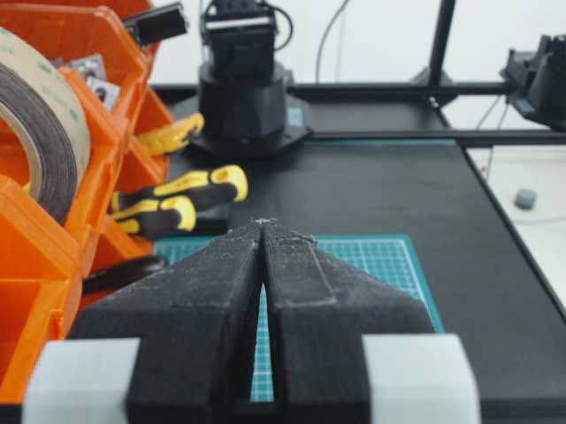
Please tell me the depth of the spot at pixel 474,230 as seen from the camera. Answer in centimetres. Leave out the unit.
60.0
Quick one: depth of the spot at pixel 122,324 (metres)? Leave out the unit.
0.072
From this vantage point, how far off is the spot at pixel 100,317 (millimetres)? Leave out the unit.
74
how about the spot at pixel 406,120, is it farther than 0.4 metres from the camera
yes
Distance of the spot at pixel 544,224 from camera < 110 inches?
yes
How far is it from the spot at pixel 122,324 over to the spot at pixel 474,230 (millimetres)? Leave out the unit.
578
